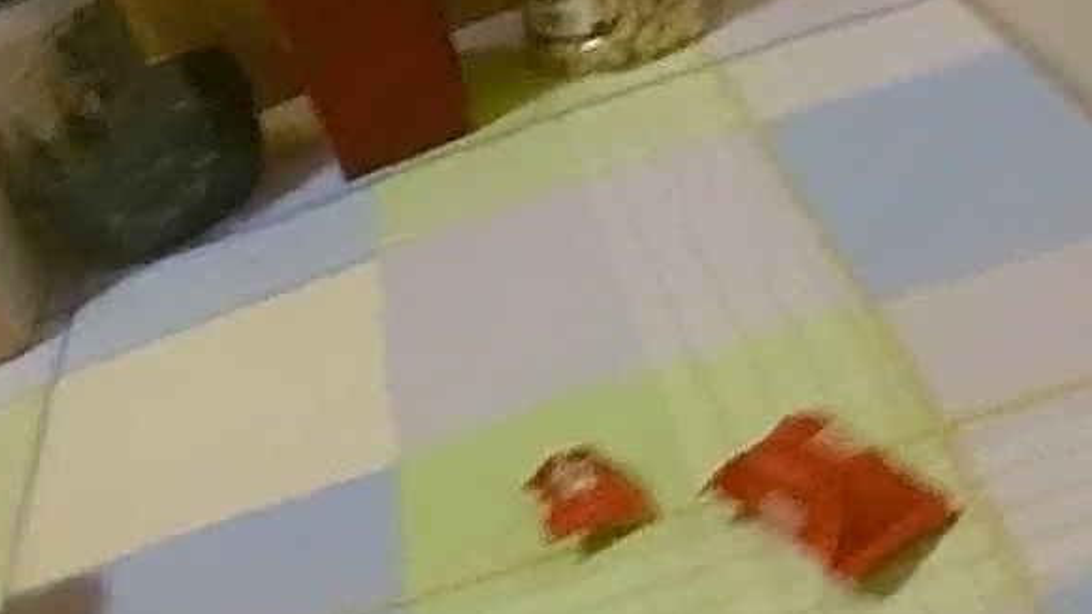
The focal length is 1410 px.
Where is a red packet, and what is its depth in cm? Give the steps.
Position in the image: (810, 483)
Opposite edges: (755, 445), (909, 547)
Apparent size = sqrt((909 - 755)**2 + (547 - 445)**2) = 185 px
Real size ~ 5.4 cm
Distance = focal length * real size / apparent size = 1410 * 5.4 / 185 = 41.2 cm
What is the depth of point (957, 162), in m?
0.541
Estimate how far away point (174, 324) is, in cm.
61.5
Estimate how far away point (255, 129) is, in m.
0.679
